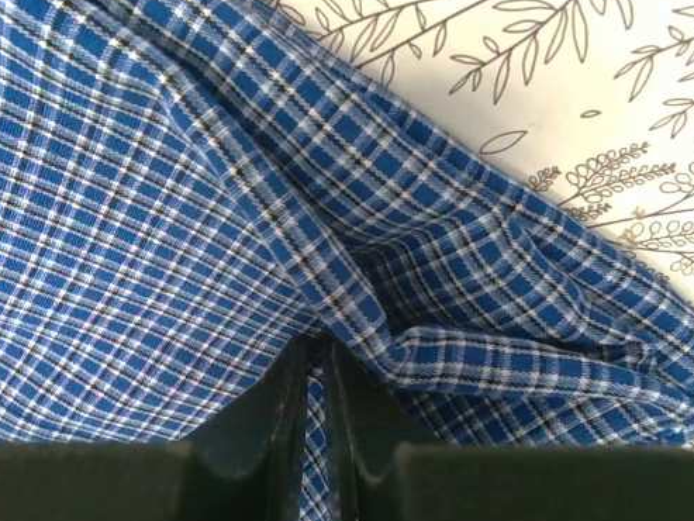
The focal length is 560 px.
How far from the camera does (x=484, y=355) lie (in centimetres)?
11.9

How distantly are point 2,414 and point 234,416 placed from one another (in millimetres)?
140

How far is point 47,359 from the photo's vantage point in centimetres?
16.6

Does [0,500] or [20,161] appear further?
[20,161]

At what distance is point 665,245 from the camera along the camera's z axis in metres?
0.12

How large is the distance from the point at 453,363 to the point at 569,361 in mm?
24

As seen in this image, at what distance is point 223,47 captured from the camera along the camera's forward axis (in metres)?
0.11

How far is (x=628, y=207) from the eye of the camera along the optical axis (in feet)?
0.37

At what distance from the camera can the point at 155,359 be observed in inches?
6.14

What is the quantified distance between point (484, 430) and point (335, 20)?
98 millimetres

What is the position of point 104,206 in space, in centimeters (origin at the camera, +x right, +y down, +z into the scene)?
(-6.0, -1.3, 13.5)

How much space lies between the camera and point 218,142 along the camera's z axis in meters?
0.11

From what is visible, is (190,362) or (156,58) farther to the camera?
(190,362)

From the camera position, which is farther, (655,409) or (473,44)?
(655,409)

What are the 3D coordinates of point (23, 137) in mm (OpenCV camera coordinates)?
(-77, -29, 129)

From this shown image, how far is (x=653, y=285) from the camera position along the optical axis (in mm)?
116

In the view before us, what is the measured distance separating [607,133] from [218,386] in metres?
0.12

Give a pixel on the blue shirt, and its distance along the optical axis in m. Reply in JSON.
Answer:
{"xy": [82, 216], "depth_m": 0.137}
